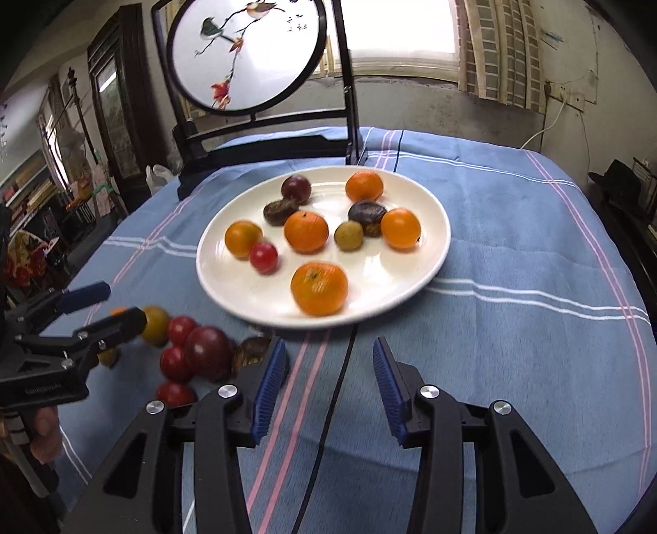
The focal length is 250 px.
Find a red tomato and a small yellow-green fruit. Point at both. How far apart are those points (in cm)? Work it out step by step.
Red tomato: pixel (264, 257), depth ≈ 22.3 cm
Small yellow-green fruit: pixel (348, 235), depth ≈ 23.4 cm
Offset in the image plane ≈ 8.0 cm
Depth offset = 23.4 - 22.3 = 1.1 cm
Distance = √(offset in the image plane² + depth offset²) = √(8.0² + 1.1²) = 8.1 cm
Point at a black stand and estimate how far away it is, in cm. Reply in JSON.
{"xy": [267, 150], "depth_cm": 39.9}
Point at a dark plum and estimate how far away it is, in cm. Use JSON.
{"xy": [208, 352], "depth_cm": 15.6}
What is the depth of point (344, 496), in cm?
11.0
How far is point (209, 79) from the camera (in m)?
0.298
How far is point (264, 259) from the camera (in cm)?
22.4
